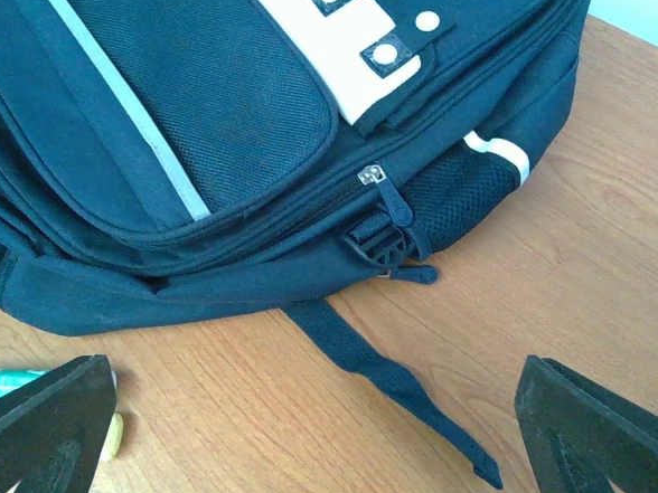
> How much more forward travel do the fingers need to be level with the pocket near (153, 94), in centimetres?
18.5 centimetres.
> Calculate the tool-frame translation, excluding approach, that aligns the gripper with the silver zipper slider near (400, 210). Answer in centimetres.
4.9 centimetres right, 3.1 centimetres down.
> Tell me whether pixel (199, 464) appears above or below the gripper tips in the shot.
Below.
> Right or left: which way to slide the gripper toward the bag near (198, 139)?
Left.
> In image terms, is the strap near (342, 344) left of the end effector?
No.
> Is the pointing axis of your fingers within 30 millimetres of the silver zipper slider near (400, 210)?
No.
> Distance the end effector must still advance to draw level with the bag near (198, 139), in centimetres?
16.9 centimetres.
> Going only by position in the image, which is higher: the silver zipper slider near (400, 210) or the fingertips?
The silver zipper slider near (400, 210).
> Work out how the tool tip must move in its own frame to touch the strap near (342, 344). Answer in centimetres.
1.7 centimetres right, 10.9 centimetres down, 13.9 centimetres forward.
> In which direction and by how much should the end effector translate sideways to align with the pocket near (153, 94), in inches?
3.7 inches left.
